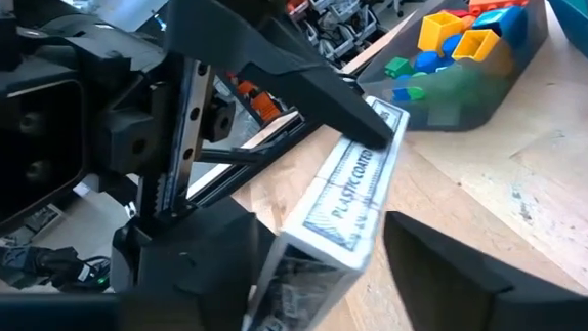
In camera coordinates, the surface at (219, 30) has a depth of 10.5 cm.
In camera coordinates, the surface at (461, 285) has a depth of 6.7 cm.
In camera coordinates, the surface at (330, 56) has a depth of 207.1 cm.
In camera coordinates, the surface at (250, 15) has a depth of 12.3 cm.
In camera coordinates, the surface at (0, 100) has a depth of 9.3 cm.
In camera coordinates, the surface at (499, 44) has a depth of 33.0 cm.
